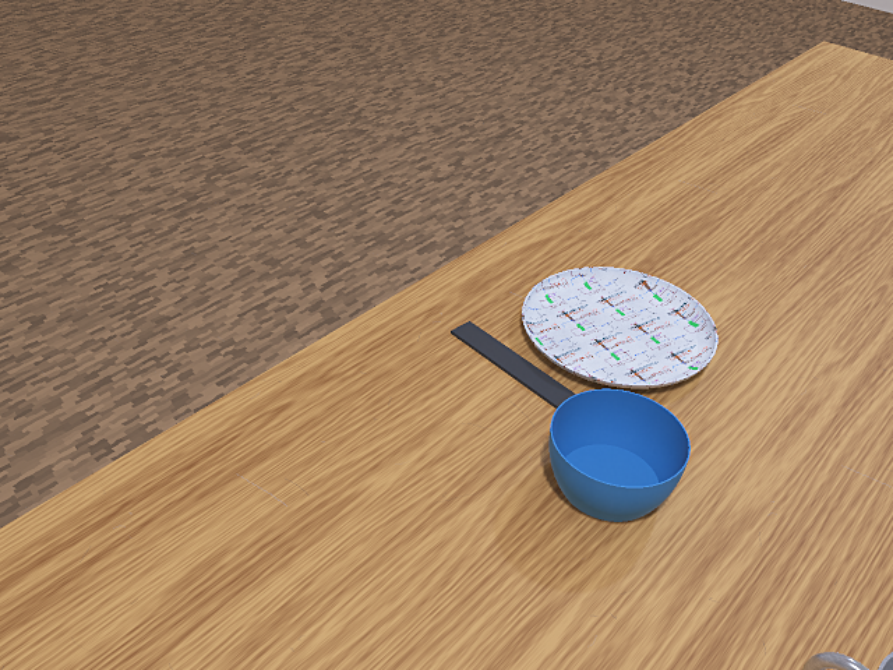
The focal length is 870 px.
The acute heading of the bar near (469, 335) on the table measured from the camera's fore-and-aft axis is 45 degrees.
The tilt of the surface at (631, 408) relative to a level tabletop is 84 degrees.
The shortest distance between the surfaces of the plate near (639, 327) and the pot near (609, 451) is 5.7 centimetres.
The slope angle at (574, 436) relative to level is 69 degrees.
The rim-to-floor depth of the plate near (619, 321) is 1.4 centimetres.
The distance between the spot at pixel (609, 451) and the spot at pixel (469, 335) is 19.5 centimetres.
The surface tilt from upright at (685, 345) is 90 degrees.
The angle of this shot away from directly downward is 52 degrees.
